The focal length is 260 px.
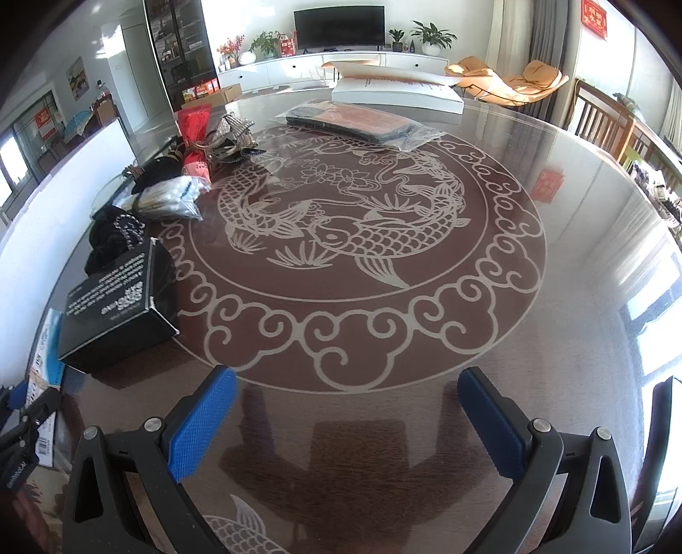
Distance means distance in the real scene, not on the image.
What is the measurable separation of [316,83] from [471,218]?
9.286ft

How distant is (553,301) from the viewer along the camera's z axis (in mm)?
136

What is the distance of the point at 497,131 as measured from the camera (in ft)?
0.937

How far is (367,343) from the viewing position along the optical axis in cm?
13.1

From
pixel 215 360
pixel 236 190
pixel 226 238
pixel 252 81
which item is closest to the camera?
pixel 215 360

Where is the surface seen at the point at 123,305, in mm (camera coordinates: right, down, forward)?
(-125, 8, 109)

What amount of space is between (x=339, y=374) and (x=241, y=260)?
3.92 inches

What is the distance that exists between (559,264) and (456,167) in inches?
5.21

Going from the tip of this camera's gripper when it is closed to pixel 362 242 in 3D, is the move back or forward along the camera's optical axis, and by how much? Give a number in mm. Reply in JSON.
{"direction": "forward", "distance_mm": 38}

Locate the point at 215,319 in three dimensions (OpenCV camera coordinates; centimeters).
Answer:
(-7.7, 1.6, 14.1)

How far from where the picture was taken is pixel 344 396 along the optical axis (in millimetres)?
117

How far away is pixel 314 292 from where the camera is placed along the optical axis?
0.148 metres

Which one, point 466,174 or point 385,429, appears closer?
point 385,429

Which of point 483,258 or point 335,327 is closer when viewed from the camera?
point 335,327

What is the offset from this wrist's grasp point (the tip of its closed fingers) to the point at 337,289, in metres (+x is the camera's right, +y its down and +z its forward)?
(-0.006, -0.038, 0.019)

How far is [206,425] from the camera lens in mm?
79

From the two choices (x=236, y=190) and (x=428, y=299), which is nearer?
(x=428, y=299)

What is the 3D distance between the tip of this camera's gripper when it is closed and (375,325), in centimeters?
2.5

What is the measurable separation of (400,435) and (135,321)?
14.8 centimetres

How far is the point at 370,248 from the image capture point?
0.164m

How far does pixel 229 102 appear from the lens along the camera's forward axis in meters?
2.011

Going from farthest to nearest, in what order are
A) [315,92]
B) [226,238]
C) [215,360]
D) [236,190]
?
[315,92] > [236,190] > [226,238] > [215,360]

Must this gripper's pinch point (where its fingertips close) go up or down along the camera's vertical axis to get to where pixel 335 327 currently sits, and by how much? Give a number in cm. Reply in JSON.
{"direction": "up", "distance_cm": 1.8}

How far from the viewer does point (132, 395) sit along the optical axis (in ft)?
0.374

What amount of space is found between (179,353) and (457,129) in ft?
1.251

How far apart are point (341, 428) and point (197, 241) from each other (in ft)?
0.549

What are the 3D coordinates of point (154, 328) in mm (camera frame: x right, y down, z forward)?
(-109, 21, 121)
